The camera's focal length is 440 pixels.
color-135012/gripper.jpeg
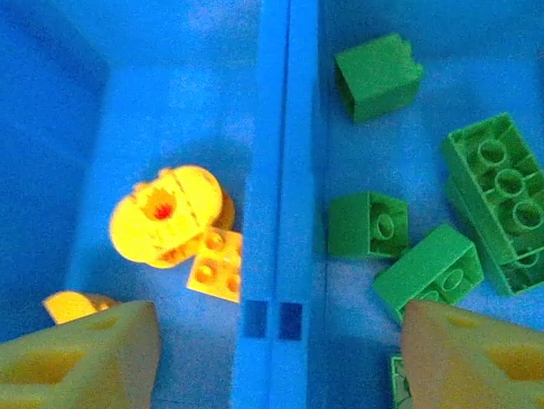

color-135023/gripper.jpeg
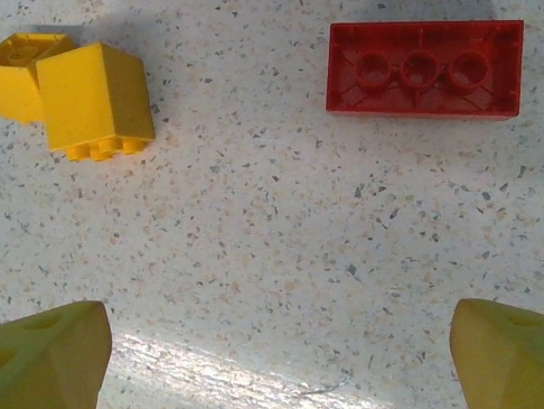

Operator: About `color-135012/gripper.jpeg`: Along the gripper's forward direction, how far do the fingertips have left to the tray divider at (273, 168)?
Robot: Approximately 0.064 meters.
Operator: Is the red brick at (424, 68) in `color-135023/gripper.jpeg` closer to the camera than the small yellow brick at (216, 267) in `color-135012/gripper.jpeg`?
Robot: Yep.
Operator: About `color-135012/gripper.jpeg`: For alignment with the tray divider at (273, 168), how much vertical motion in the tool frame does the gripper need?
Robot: 0.004 meters up.
